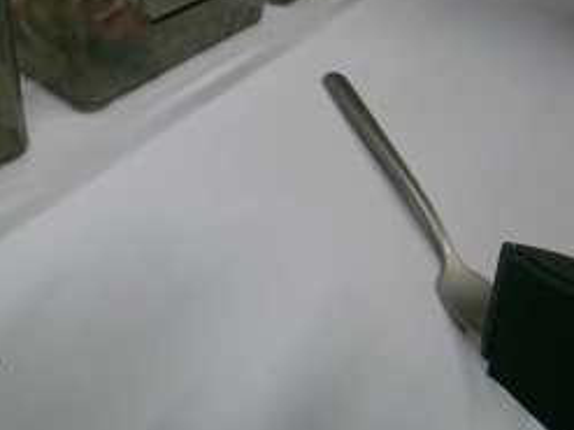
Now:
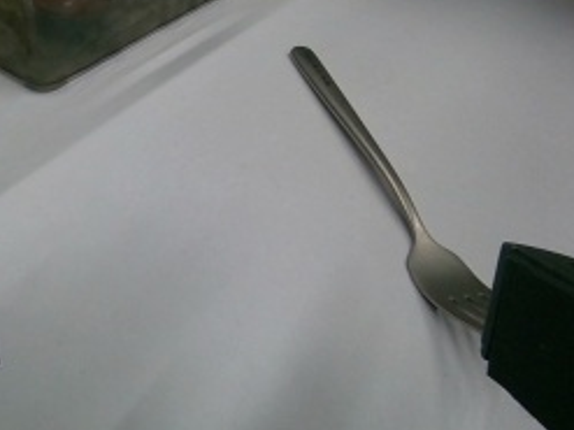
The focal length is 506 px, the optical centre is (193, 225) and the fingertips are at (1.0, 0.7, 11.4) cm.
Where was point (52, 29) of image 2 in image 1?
[99, 53]
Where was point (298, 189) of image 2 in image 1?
[330, 210]
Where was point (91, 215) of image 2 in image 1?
[132, 229]
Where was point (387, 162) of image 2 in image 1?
[418, 186]
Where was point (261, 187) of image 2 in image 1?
[294, 207]
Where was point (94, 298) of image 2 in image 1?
[132, 308]
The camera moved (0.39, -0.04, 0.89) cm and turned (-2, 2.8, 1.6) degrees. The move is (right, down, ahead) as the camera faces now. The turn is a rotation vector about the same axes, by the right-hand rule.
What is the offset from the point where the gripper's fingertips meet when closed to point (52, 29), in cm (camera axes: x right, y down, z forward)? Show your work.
Match in image 1: (99, 53)
Lens distortion: small
Without the rotation = (99, 53) rotated by (2, -2.8, -1.6) degrees = (67, 34)
Shift in x = 67 - 52 = 15 px
Pixels from centre = 67 - 193 = -126 px
Depth = (focal length * move right - pixels from centre * move ahead) / shift = (506 * 0.39 - (-126) * 0.89) / 15 = (197.34 - (-112.14)) / 15 = 309.48 / 15 = 20.6 cm
Right of the camera = (x - centre x) * depth / focal length = (52 - 193) * 20.6 / 506 = -5.7 cm
Down from the camera = (y - centre y) * depth / focal length = (29 - 225) * 20.6 / 506 = -8.0 cm
Offset = (right, down, depth) - fingertips = (-5.7, -8.0, 20.6) - (1.0, 0.7, 11.4) = (-6.7, -8.7, 9.2) cm
Is that point where the fingertips would close? no
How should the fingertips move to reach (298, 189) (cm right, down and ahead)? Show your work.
Match in image 1: (330, 210)
Lens distortion: small
Without the rotation = (330, 210) rotated by (2, -2.8, -1.6) degrees = (303, 189)
Shift in x = 303 - 298 = 5 px, too small to triangulate
Estimated depth ≈ 20.1 cm
Right of the camera = (x - centre x) * depth / focal length = (298 - 193) * 20.1 / 506 = 4.2 cm
Down from the camera = (y - centre y) * depth / focal length = (189 - 225) * 20.1 / 506 = -1.4 cm
Offset = (right, down, depth) - fingertips = (4.2, -1.4, 20.1) - (1.0, 0.7, 11.4) = (3.2, -2.1, 8.7) cm
Is that point where the fingertips would close? no
